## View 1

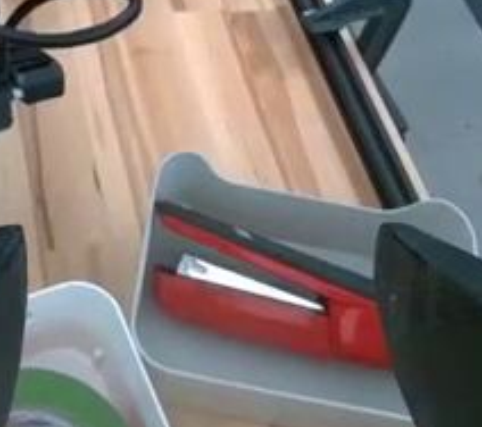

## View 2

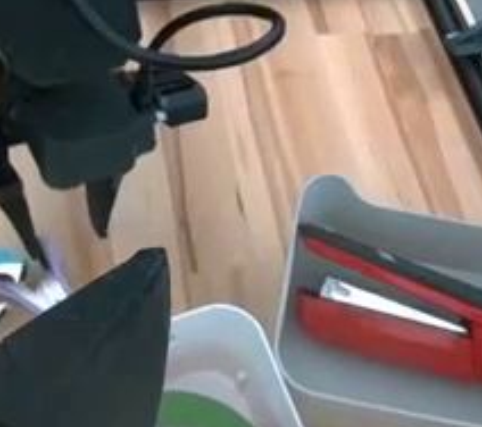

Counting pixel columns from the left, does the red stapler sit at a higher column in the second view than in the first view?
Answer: Yes
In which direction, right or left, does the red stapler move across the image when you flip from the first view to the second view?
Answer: Right
